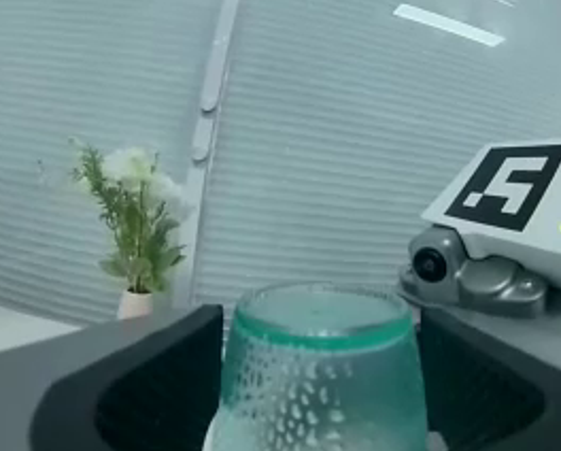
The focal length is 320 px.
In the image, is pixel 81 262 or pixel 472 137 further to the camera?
pixel 472 137

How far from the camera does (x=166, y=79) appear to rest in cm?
57.7

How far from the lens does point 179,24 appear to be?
0.57m

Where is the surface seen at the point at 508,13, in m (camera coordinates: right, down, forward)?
(0.674, -0.606, 0.666)

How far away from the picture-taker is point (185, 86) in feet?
1.91

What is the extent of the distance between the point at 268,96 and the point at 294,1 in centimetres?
23.8

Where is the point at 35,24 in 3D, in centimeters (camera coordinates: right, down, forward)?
(-55.1, -40.0, 52.7)

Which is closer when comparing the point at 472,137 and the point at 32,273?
the point at 32,273

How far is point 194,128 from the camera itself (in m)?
0.59

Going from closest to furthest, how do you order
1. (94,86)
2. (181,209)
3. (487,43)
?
(181,209)
(94,86)
(487,43)

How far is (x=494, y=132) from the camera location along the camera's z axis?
68.2cm

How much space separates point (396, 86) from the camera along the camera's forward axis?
25.16 inches

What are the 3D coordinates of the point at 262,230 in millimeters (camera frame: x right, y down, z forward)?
(-35, 11, 625)

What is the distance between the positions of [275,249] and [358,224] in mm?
177

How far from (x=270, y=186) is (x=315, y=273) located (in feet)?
0.64

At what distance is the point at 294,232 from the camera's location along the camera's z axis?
0.63 meters

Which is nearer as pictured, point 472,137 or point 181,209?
point 181,209

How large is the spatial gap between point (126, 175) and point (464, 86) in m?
0.76

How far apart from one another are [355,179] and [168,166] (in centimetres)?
37.2

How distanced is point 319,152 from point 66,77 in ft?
1.78

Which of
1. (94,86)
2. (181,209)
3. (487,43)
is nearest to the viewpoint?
(181,209)

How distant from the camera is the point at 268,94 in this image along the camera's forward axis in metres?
0.61

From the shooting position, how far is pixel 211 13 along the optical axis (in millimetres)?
572
